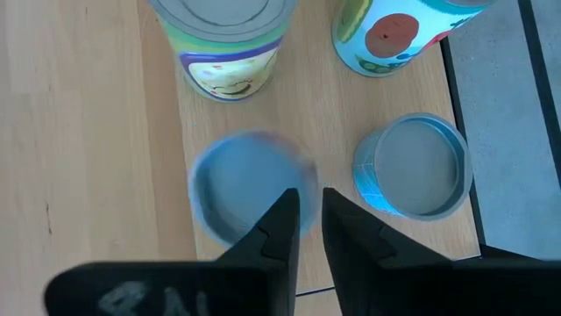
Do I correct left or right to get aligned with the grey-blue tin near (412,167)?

right

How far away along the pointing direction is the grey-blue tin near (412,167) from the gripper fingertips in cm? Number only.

6.0

